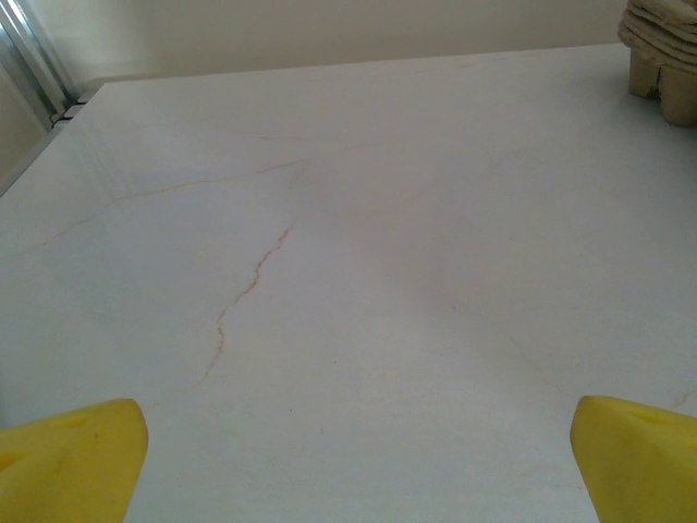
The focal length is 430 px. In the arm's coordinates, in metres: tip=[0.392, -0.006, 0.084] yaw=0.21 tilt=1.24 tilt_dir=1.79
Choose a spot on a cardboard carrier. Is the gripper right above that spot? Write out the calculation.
Cardboard carrier: pixel (664, 56)
Where the gripper would land: (369, 514)
Error right in the picture: about 0.188 m
Error up in the picture: about 0.224 m
Picture right, in the arm's axes = (cos(yaw), sin(yaw)) = (cos(0.21), sin(0.21)) = (0.978, 0.208)
Picture up, in the arm's axes = (-sin(yaw), cos(yaw)) = (-0.208, 0.978)
Move = error right * picture right + error up * picture up = 0.188 * (0.978, 0.208) + 0.224 * (-0.208, 0.978) = (0.137, 0.258) m
Target = tip + move = (0.392, -0.006) + (0.137, 0.258) = (0.529, 0.252) m
Length of the move = sqrt(0.137^2 + 0.258^2) = 0.292 m
Lined up (within 0.02 m)? 0.292 >= 0.02, so no
